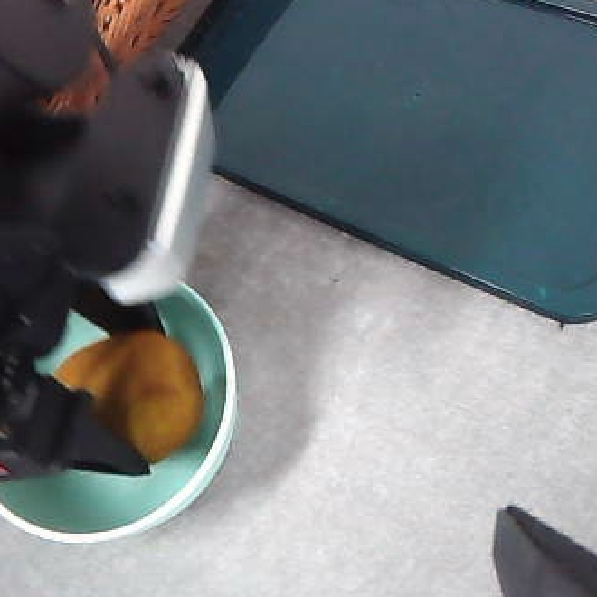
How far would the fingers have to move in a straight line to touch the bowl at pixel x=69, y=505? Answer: 0.250 metres.
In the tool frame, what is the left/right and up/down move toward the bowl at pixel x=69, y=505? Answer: 0.076 metres left; 0.125 metres down.
